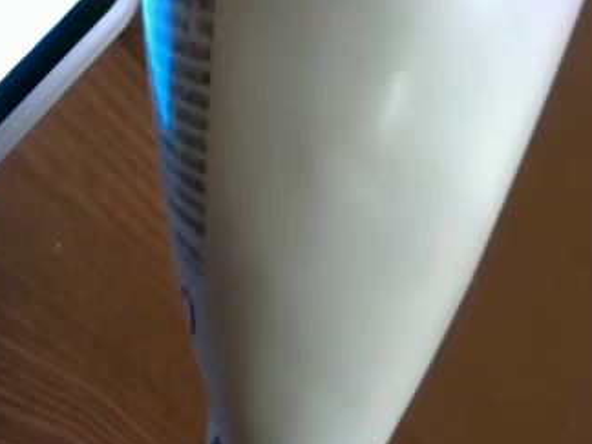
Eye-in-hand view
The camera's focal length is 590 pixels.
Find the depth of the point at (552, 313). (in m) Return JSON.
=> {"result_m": 0.35}
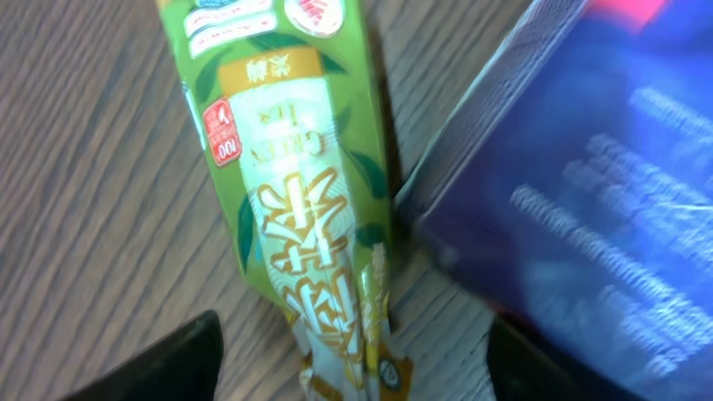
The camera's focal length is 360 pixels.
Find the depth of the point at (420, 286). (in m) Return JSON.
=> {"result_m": 0.14}
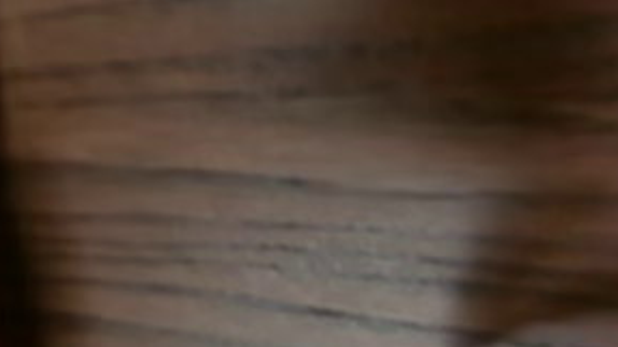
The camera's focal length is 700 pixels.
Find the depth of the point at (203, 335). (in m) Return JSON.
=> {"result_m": 0.12}
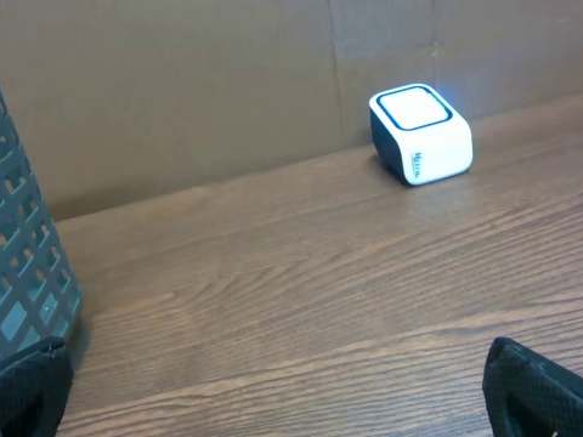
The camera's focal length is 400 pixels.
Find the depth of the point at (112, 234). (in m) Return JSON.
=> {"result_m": 0.53}
